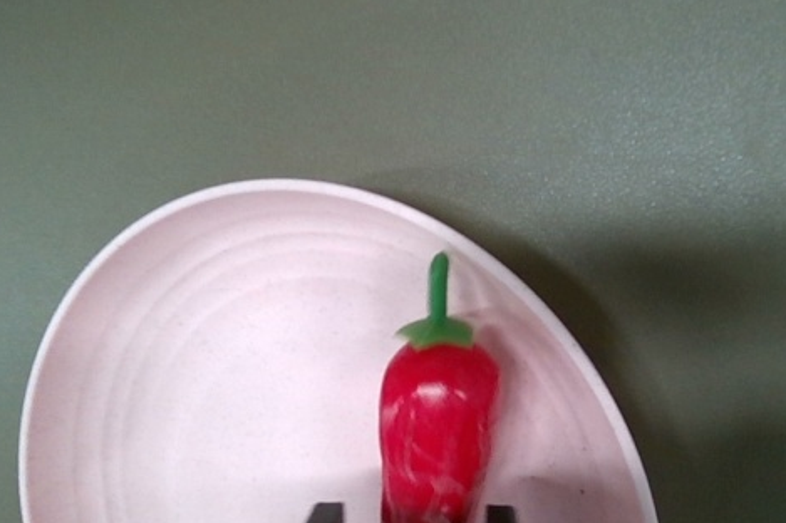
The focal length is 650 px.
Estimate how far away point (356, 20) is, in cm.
18.2
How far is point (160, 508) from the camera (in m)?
0.213
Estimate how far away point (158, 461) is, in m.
0.212
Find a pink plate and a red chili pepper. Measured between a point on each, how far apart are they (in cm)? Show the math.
Pink plate: at (196, 388), depth ≈ 20.4 cm
Red chili pepper: at (436, 440), depth ≈ 15.3 cm
Difference in the image plane ≈ 7.7 cm
Depth difference = 20.4 − 15.3 = 5.1 cm
Straight-line distance = √(difference in the image plane² + depth difference²) = √(7.7² + 5.1²) = 9.2 cm
